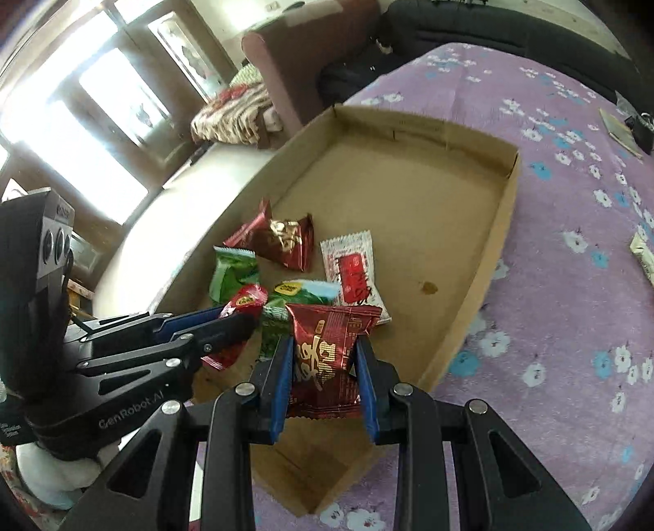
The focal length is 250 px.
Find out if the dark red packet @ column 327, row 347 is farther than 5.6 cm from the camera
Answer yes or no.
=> Yes
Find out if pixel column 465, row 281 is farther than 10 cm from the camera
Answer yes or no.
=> Yes
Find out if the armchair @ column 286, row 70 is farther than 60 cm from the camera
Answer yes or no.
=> Yes
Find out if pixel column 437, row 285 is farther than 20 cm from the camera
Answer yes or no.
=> No
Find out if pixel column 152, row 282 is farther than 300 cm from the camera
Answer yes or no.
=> No
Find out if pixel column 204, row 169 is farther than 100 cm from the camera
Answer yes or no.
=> Yes
